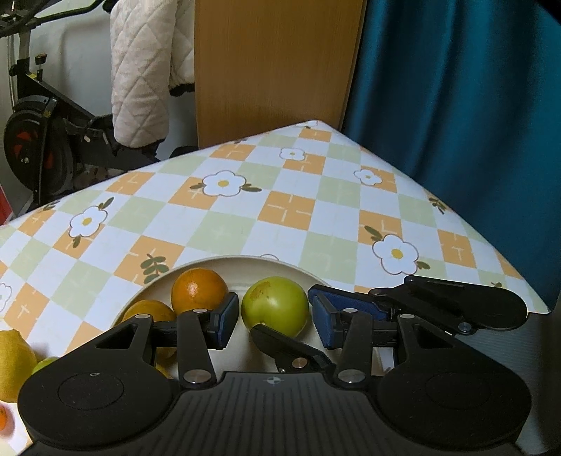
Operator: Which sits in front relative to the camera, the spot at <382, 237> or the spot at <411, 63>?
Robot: The spot at <382, 237>
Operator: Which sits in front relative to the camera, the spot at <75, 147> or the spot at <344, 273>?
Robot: The spot at <344, 273>
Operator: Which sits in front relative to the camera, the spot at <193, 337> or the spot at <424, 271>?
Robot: The spot at <193, 337>
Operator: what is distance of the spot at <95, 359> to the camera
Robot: Roughly 58 mm
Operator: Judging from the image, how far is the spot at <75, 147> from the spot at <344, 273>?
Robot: Roughly 1117 mm
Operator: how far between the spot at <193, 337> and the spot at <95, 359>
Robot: Roughly 35 mm
